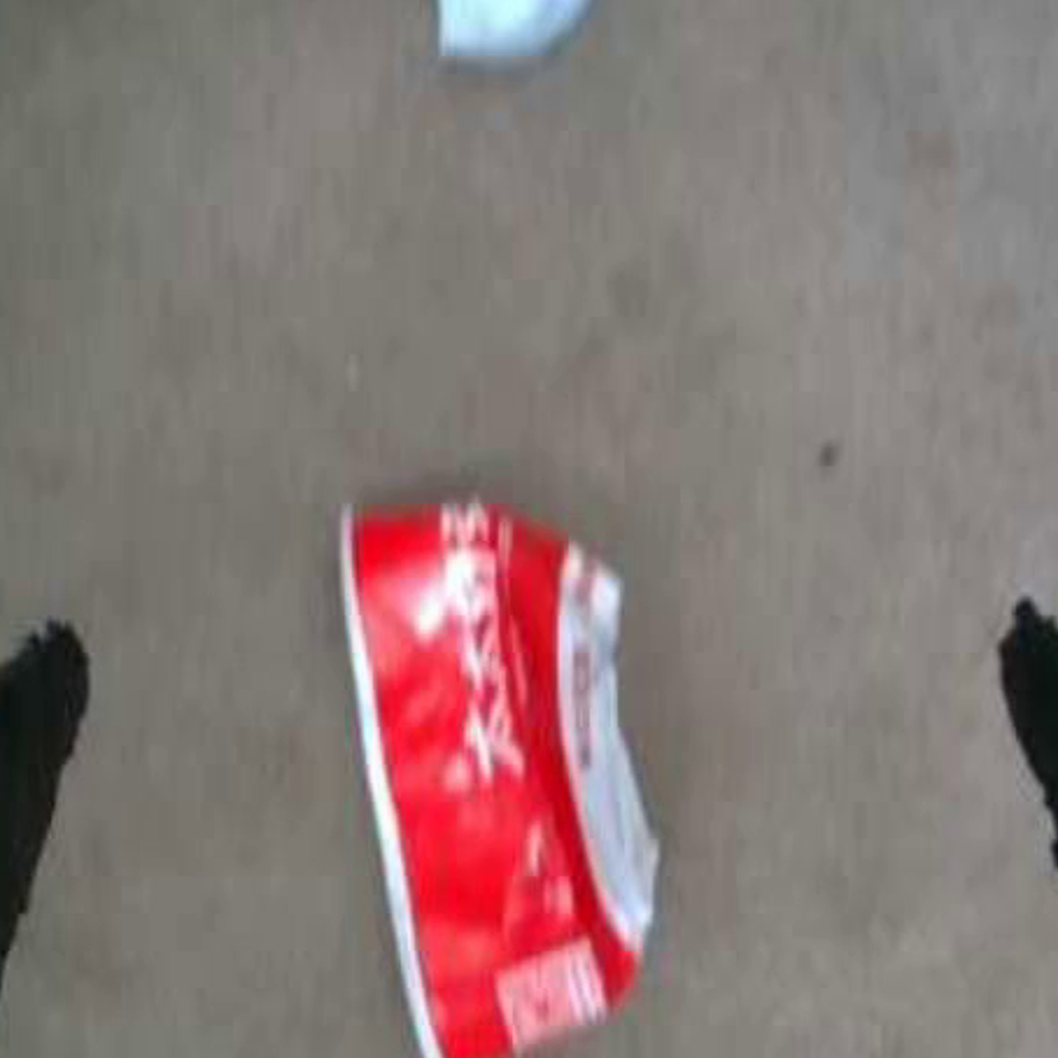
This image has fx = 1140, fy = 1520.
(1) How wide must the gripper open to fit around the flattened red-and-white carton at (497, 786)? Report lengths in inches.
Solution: ~3.9 in.
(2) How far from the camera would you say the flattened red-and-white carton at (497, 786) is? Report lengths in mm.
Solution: ~429 mm.
